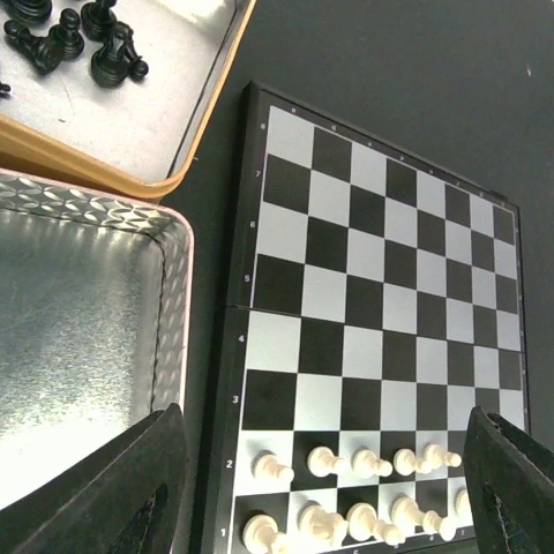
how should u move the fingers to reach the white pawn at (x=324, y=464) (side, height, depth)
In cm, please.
left: 0.2 cm, down: 12.9 cm, forward: 11.0 cm

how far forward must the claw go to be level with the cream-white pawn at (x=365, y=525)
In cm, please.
about 9.8 cm

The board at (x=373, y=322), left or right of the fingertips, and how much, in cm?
right: 2.8 cm

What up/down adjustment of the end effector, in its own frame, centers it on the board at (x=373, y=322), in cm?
down: 8.1 cm

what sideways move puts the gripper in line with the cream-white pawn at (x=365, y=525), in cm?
right: 2.1 cm

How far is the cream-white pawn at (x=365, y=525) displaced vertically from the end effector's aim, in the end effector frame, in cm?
down: 16.3 cm

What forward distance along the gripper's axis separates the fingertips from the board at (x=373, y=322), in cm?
about 18.4 cm

